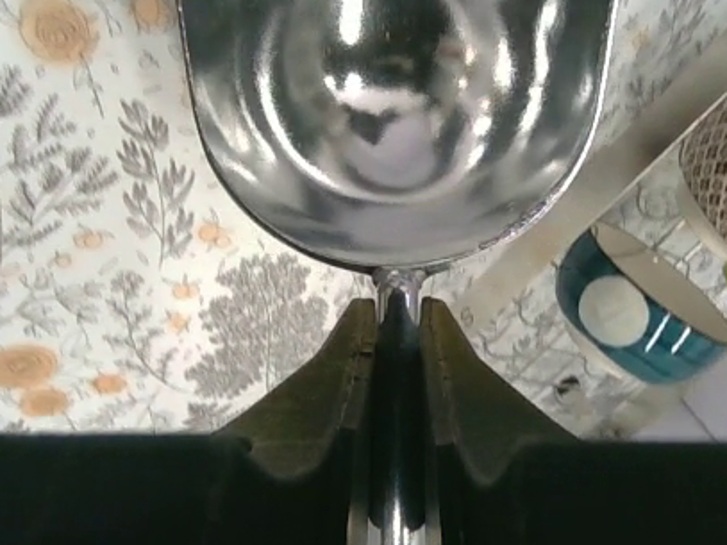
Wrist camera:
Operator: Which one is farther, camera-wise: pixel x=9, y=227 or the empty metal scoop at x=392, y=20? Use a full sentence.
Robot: Depth comparison of pixel x=9, y=227 and the empty metal scoop at x=392, y=20: the farther is pixel x=9, y=227.
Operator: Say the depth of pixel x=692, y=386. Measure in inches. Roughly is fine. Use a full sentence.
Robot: Relative to the camera, pixel x=692, y=386 sits at a depth of 32 inches.
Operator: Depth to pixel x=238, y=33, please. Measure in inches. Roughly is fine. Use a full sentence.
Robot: Relative to the camera, pixel x=238, y=33 sits at a depth of 4 inches.
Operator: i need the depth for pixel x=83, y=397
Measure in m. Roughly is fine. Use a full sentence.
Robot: The distance between the lens and pixel x=83, y=397 is 0.47 meters.
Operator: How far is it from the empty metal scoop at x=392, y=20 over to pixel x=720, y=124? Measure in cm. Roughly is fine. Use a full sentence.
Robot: Going straight from the empty metal scoop at x=392, y=20 to pixel x=720, y=124 covers 34 centimeters.
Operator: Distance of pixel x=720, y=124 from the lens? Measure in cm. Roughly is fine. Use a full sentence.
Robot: In camera coordinates, pixel x=720, y=124 has a depth of 36 centimeters.
